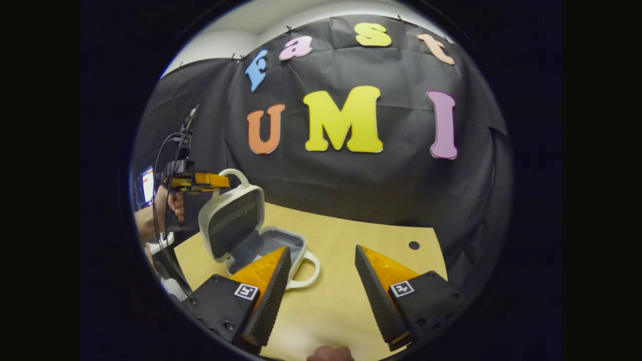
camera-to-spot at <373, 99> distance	0.559m
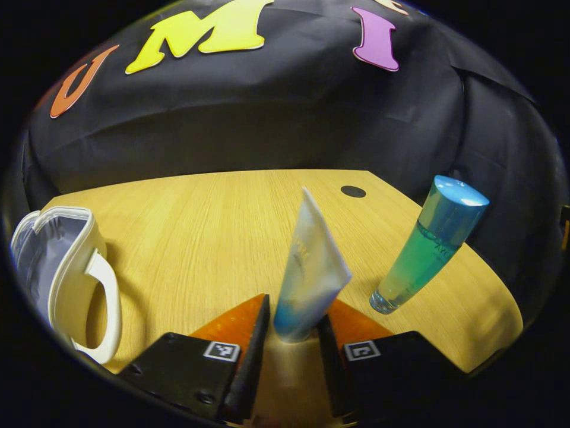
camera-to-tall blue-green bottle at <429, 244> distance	0.087m
